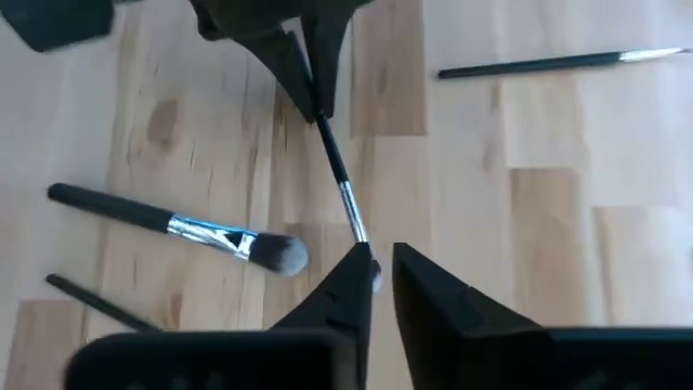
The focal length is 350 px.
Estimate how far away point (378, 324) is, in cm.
17.8
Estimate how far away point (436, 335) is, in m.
0.068
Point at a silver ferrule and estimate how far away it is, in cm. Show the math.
Pixel: (208, 233)
Endpoints: (171, 219), (252, 246)
Apparent size = √((252 − 171)² + (246 − 219)²) = 85 px
True size ≈ 4.6 cm
Distance from the camera = focal length × true size ÷ apparent size = 350 × 4.6 ÷ 85 = 18.9 cm
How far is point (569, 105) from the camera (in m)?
0.199
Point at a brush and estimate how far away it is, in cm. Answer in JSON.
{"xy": [273, 250], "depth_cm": 17.9}
